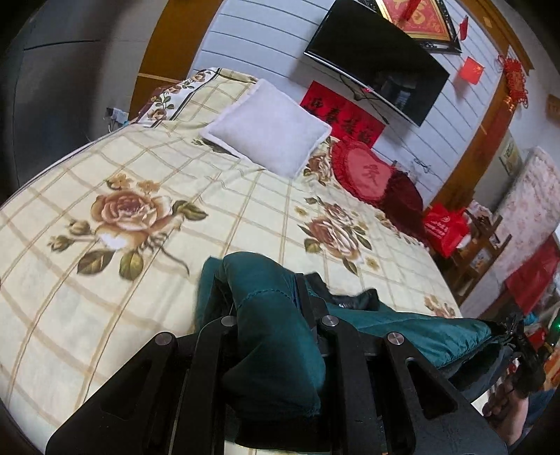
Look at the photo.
Could you estimate how far the point at (123, 134) is from the camera? A rough figure will do. Answer in a sentence.
Seen from the camera, the point at (123, 134) lies at a depth of 0.44 m.

How far is the point at (208, 160) from me, looking through this camera? A rough figure will do. Answer in a sentence.
The range from the camera to the point at (208, 160) is 0.59 m.

Of the point at (343, 241) and the point at (324, 175), which lies nearer to the camera? Answer in a sentence.
Checking the point at (343, 241) against the point at (324, 175), the one with less depth is the point at (343, 241).

